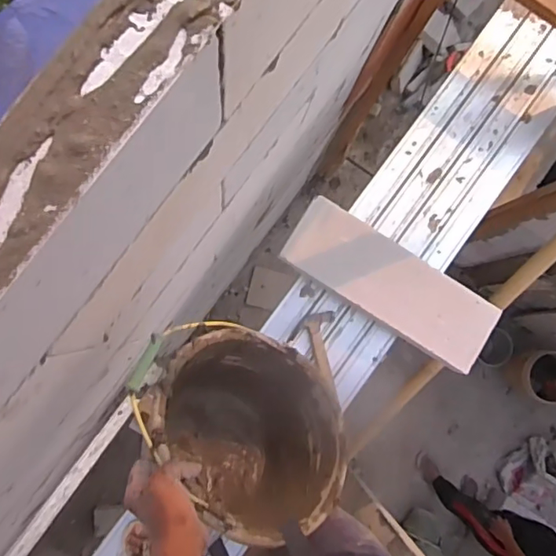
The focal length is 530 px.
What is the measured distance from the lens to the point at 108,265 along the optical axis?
533mm

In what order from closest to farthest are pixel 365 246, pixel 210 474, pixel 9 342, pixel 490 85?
pixel 9 342, pixel 210 474, pixel 365 246, pixel 490 85

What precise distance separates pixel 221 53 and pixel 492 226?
2.39 m

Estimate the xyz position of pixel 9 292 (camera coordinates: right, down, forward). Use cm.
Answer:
(-18.3, 1.0, 35.8)

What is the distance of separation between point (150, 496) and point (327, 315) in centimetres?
89.3

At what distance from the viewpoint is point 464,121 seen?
5.022 feet

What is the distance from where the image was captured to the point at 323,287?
4.743 feet

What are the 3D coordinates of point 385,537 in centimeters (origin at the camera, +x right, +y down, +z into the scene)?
(41.7, 100.8, 206.1)

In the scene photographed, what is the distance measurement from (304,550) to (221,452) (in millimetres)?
307

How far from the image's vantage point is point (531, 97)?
1.56 m

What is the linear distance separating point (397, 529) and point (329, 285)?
4.061 feet

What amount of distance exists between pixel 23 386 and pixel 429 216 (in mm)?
1199

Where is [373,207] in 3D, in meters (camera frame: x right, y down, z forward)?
(0.264, -0.194, 1.479)

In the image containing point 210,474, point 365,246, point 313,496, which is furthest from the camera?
point 365,246

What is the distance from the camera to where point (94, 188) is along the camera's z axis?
36.8cm

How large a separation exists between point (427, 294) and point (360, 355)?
0.24 m

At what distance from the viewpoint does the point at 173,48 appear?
0.38 meters

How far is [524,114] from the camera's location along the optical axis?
61.27 inches

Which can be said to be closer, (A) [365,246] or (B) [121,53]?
(B) [121,53]

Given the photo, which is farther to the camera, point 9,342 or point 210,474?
point 210,474

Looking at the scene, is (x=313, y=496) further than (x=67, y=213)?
Yes

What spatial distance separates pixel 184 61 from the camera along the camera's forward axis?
377 mm

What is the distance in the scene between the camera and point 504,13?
1.58 metres
